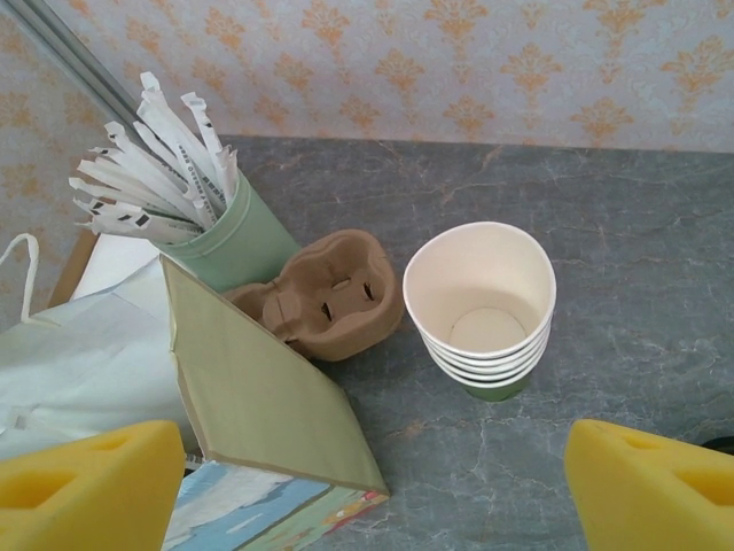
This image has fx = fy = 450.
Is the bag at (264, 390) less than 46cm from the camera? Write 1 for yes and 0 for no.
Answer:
1
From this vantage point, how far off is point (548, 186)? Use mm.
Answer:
488mm
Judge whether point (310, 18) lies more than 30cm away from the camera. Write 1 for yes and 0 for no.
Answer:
1
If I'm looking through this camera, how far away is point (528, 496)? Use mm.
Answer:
355mm
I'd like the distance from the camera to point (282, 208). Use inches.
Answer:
23.2in
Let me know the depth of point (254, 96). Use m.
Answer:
0.628m
